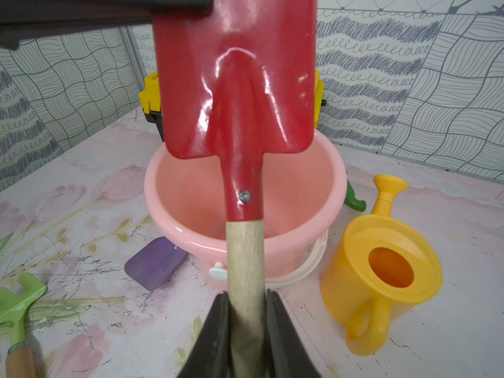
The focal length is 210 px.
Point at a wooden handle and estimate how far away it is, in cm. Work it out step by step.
Pixel: (244, 232)
Edges: (229, 299), (265, 299)
Apparent size = 265 - 229 = 36 px
Physical size ≈ 1.4 cm
Depth = focal length × physical size / apparent size = 210 × 1.4 / 36 = 8.2 cm
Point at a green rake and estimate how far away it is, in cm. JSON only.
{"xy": [9, 314], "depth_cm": 30.1}
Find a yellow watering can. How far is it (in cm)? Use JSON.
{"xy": [362, 284], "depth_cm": 21.4}
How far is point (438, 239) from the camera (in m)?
0.369
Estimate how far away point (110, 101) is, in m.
0.707
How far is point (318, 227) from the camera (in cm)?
17.6
